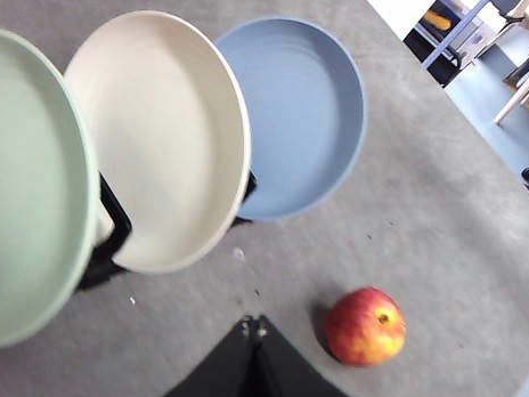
Query: How big is the sideways gap from the hand to the white plate at x=155, y=90, and which way? Reply in plain English.
Result: About 77 mm to the left.
Query: How big is the sideways gap from the hand to the apple, and which way? Reply in plain English.
Result: About 105 mm to the right.
Query: What's the approach distance from the fingertips to the white plate at x=155, y=90? Reply in plain English.
Result: Still 308 mm.
Query: The apple — how far ahead of the fingertips along the approach axis? Reply in plain English.
Result: Around 307 mm forward.
Query: Camera frame question: should the TCP go up or down to point at the white plate at x=155, y=90? Reply in plain English.
Result: Move up in the image.
